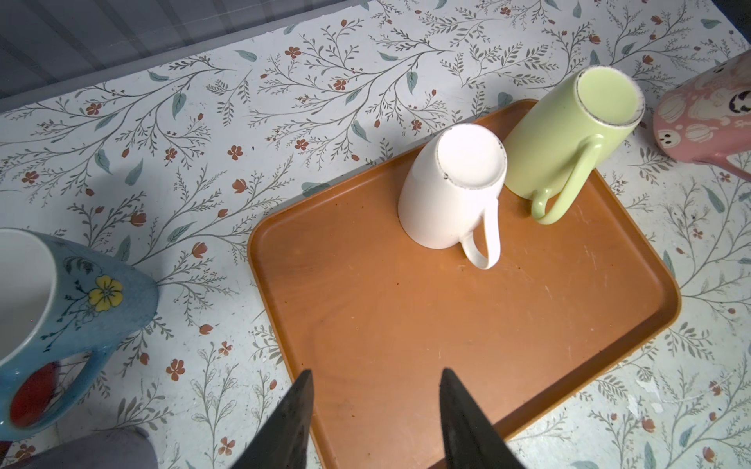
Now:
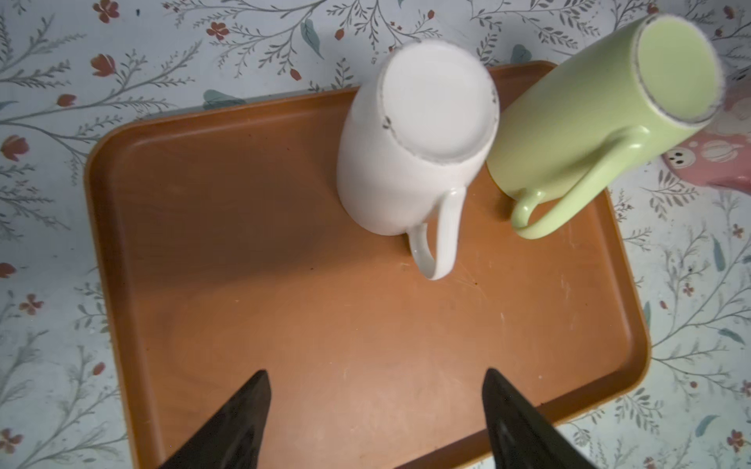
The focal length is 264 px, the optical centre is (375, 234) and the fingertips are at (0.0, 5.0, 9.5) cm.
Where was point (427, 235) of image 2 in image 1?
[474, 240]
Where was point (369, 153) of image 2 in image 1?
[434, 195]
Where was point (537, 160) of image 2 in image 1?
[538, 168]
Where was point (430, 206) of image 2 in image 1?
[478, 218]
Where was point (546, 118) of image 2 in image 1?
[536, 142]
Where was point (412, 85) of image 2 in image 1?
[453, 151]
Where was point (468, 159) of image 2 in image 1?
[496, 182]
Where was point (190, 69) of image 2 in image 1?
[290, 173]
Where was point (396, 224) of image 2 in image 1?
[455, 236]
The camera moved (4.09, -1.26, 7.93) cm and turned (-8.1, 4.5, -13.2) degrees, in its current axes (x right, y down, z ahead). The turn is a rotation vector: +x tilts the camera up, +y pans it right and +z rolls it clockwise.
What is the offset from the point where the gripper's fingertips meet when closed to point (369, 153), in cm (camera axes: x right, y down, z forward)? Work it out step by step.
Match in image 1: (434, 195)
Lens distortion: small
Corrected for the turn = (434, 195) rotated by (8.1, -4.5, 13.2) degrees = (426, 170)
Parallax in x = 426 - 369 = 57 px
Pixels from centre = 426 - 375 = 51 px
Depth = (focal length * move right - pixels from centre * move ahead) / parallax = (264 * 4.09 - 51 * 7.93) / 57 = (1079.76 - 404.43) / 57 = 675.33 / 57 = 11.8 cm
Right of the camera: about -0.2 cm
Down from the camera: about -3.4 cm
From the fingertips = (right, down, depth) - fingertips = (-0.2, -3.4, 11.8) - (0.0, 5.0, 9.5) = (-0.2, -8.4, 2.3) cm
Between the fingers? no
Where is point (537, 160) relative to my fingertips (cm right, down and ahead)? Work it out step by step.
Match in image 1: (538, 168)
Lens distortion: small
Corrected for the turn = (538, 168) rotated by (8.1, -4.5, 13.2) degrees = (530, 168)
Parallax in y = 168 - 160 = 8 px, too small to triangulate
Depth: about 17.8 cm
Right of the camera: about 11.0 cm
Down from the camera: about -4.7 cm
From the fingertips = (right, down, depth) - fingertips = (11.0, -4.7, 17.8) - (0.0, 5.0, 9.5) = (11.0, -9.7, 8.3) cm
Between the fingers? no
